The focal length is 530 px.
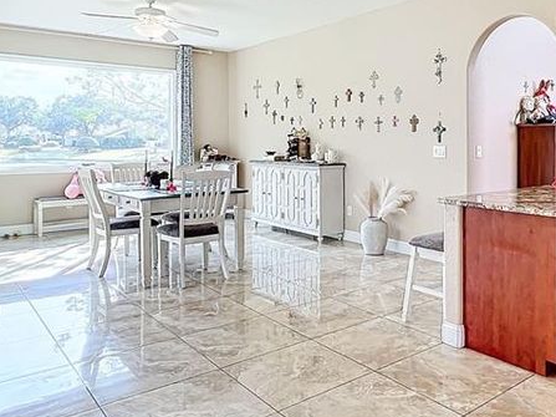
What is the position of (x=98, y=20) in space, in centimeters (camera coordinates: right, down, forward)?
(-200, -221, 642)

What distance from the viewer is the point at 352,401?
8.38ft

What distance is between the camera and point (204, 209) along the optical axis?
4.75 metres

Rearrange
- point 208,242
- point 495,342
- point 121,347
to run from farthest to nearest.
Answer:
point 208,242 → point 121,347 → point 495,342

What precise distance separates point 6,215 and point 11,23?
233cm

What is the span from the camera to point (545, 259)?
2.54 m

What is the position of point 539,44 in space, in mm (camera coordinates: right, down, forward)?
(2939, -1842, 5380)

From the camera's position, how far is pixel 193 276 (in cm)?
491

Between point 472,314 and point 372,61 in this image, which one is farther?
point 372,61

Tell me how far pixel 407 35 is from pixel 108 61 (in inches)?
170

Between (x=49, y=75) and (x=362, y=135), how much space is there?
4.22 m

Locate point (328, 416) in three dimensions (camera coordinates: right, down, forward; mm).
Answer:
(249, 893, 2443)

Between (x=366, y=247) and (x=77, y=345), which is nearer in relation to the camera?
(x=77, y=345)

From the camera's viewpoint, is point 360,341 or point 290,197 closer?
point 360,341

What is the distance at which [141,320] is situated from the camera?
3.86 metres

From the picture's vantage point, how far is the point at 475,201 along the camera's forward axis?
2.90 m

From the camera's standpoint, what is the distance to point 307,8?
547 cm

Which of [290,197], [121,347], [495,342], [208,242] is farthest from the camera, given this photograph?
[290,197]

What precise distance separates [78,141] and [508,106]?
5542 millimetres

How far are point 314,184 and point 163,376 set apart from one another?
349 centimetres

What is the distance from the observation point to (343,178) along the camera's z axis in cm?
621

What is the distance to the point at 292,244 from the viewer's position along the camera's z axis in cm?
618

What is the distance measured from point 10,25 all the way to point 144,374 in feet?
18.4
